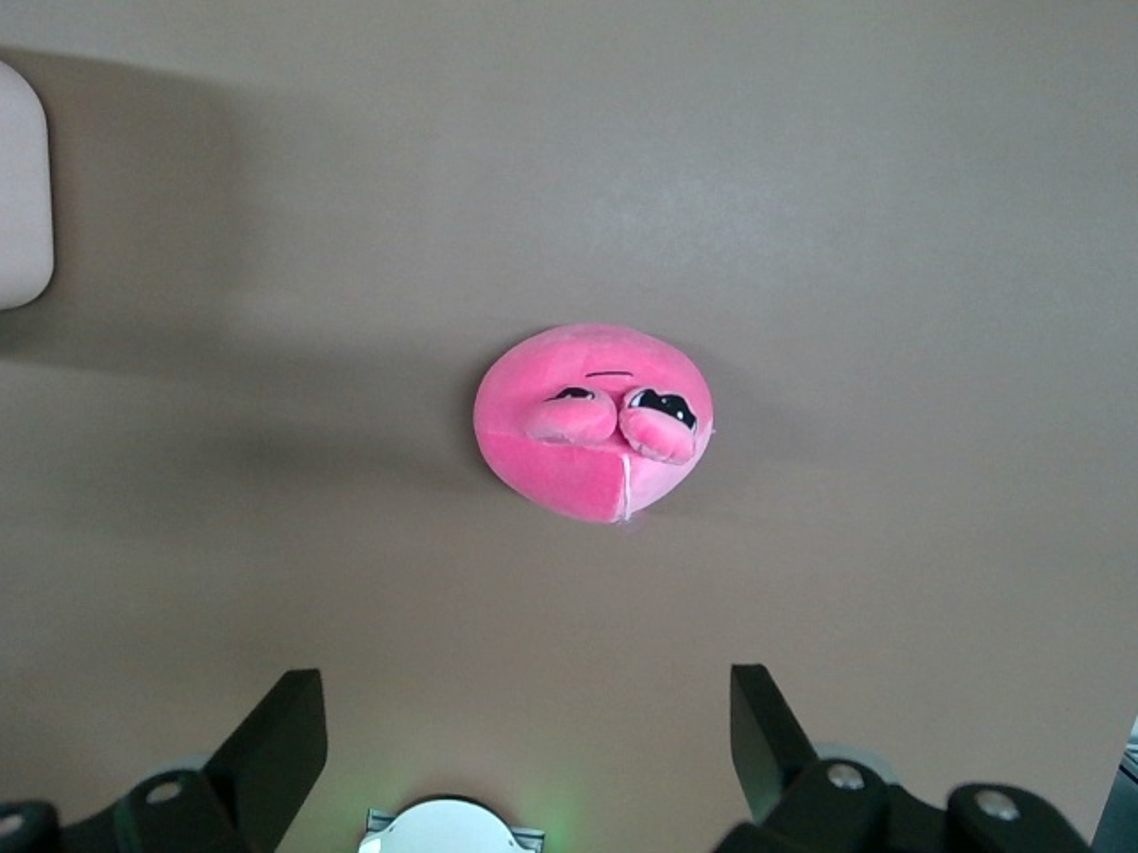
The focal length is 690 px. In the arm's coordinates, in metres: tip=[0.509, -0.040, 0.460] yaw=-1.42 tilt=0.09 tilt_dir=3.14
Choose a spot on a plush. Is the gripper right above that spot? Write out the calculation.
Plush: at (591, 413)
Going straight down, the gripper lands at: (557, 434)
Offset right in the picture: about 0.021 m
Offset up in the picture: about 0.013 m
Picture right, in the arm's axes = (cos(yaw), sin(yaw)) = (cos(-1.42), sin(-1.42)) = (0.150, -0.989)
Picture up, in the arm's axes = (-sin(yaw), cos(yaw)) = (0.989, 0.150)
Move = offset right * picture right + offset up * picture up = 0.021 * (0.150, -0.989) + 0.013 * (0.989, 0.150) = (0.016, -0.019) m
New position = tip + move = (0.509, -0.040) + (0.016, -0.019) = (0.525, -0.059) m
Length of the move = sqrt(0.016^2 + (-0.019)^2) = 0.025 m
Lined up (within 0.02 m)? 0.025 >= 0.02, so no
